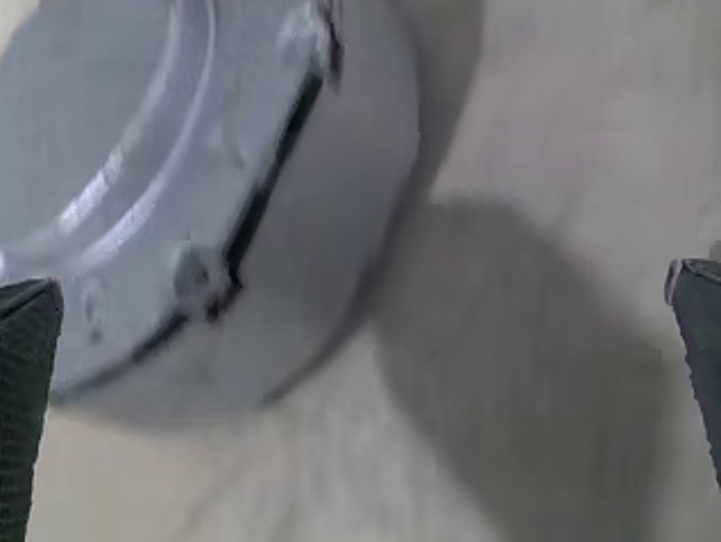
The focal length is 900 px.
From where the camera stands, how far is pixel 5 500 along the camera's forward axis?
81 mm

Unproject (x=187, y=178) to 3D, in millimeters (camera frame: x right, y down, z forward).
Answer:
(-25, -13, 126)

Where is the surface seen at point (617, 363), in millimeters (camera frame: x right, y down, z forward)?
(33, 12, 117)

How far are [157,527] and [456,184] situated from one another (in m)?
0.079

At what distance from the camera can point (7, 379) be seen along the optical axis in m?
0.082

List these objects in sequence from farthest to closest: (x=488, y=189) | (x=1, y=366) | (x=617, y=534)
(x=488, y=189), (x=617, y=534), (x=1, y=366)

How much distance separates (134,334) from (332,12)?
0.053 m

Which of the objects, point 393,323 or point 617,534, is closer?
point 617,534

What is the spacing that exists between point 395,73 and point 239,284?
0.142 ft

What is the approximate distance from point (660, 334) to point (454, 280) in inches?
1.24

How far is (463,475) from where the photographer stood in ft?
0.411

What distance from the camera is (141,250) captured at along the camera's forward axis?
0.128m

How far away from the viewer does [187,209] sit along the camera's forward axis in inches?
4.87

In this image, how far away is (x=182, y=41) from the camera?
136mm

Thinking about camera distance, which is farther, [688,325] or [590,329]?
[590,329]

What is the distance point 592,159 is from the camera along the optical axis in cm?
12.8

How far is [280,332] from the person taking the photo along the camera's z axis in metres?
0.136

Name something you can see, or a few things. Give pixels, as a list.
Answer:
- short silver-grey motor housing [345,184]
